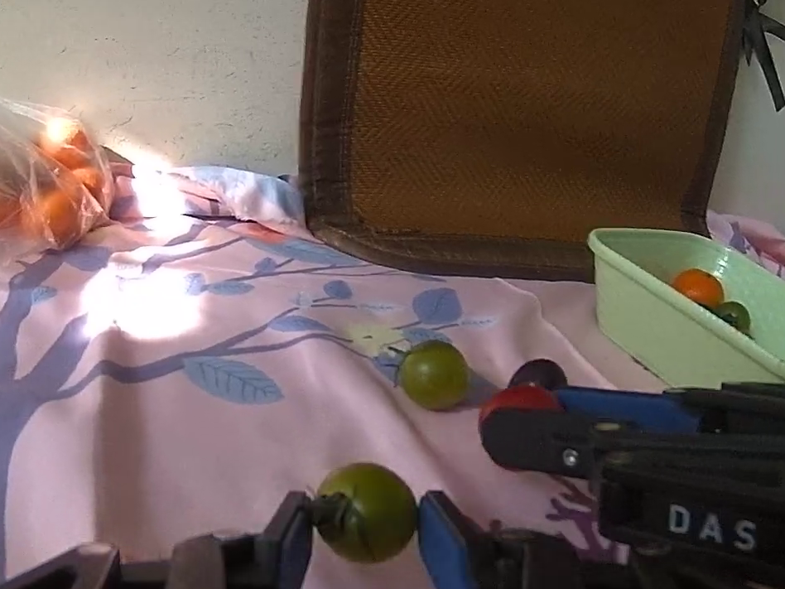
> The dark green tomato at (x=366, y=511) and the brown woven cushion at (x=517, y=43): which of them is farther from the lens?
The brown woven cushion
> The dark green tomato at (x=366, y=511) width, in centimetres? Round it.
2cm
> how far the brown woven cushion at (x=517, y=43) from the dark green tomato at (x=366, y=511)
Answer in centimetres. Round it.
36cm
